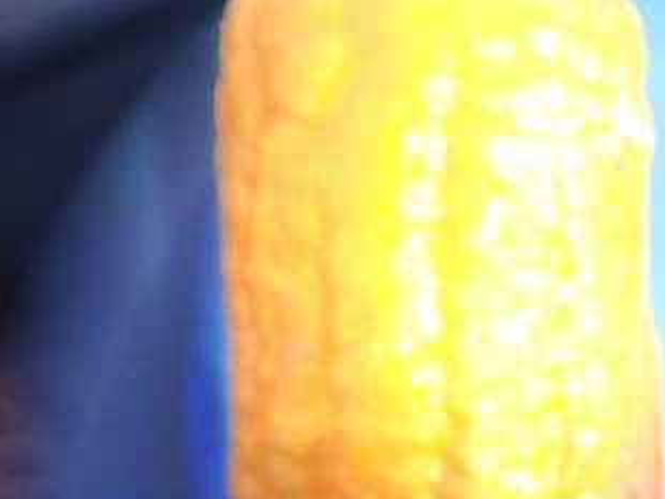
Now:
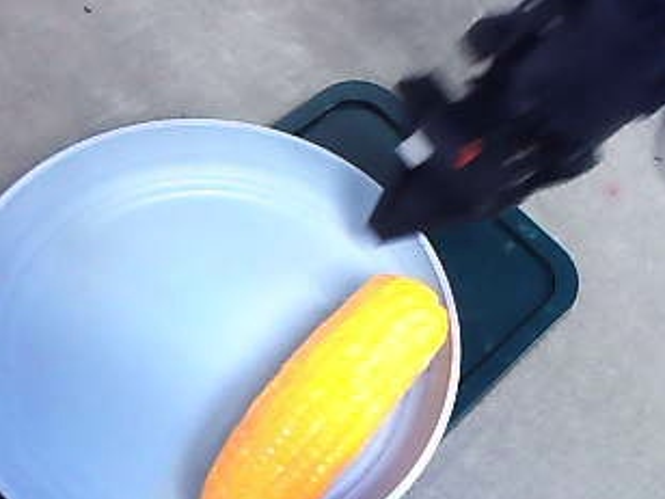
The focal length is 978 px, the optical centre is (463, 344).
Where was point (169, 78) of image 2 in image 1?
out of view
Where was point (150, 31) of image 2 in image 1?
out of view
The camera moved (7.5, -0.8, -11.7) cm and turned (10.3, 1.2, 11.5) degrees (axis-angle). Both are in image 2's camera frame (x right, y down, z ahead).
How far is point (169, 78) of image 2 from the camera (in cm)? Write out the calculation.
Same point in image 1: out of view, so can't triangulate
Depth by eye ≈ 48.5 cm
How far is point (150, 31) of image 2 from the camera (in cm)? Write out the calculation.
Same point in image 1: out of view, so can't triangulate
Depth by eye ≈ 49.4 cm
